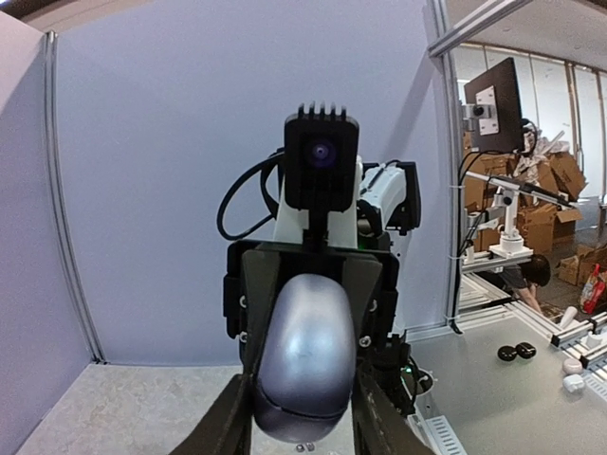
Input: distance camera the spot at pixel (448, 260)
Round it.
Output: 78 centimeters
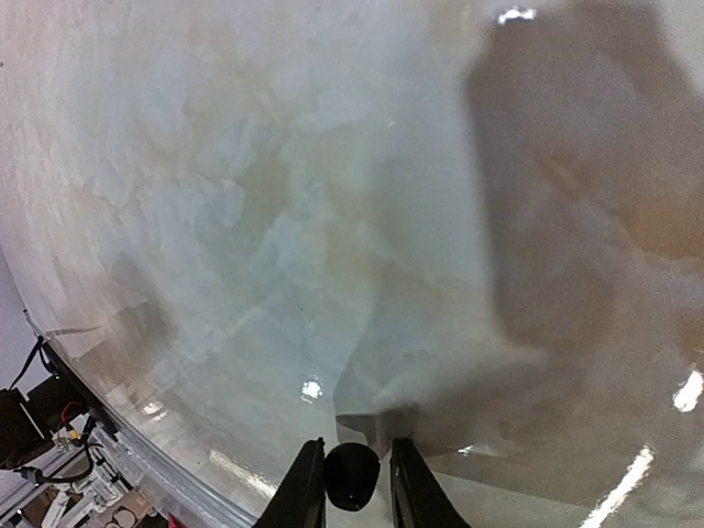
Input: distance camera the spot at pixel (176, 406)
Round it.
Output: 17 centimeters
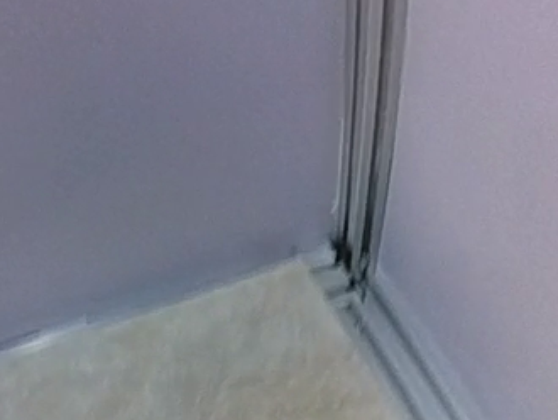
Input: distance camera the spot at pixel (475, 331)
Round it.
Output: 39 centimeters
